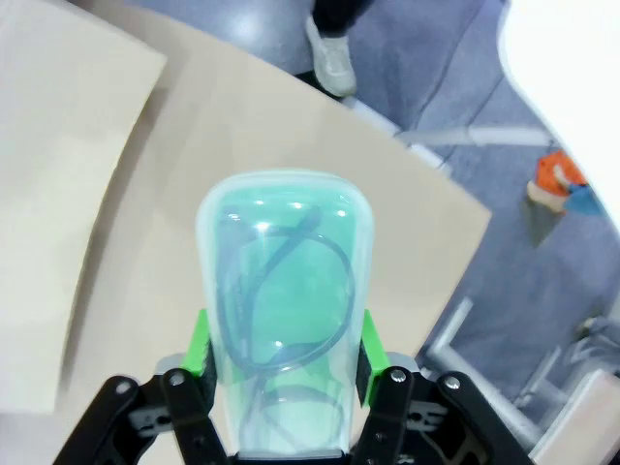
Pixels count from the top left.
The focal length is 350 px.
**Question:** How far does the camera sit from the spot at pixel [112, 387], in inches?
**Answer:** 3.4 inches

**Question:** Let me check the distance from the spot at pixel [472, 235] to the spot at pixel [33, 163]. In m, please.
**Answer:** 0.392 metres

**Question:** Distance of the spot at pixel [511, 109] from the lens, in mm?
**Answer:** 1292 millimetres

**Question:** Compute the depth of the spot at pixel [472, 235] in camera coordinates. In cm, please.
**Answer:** 34.2 centimetres

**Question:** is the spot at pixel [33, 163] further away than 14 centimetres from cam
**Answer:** Yes

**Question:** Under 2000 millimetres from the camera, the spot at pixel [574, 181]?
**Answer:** Yes

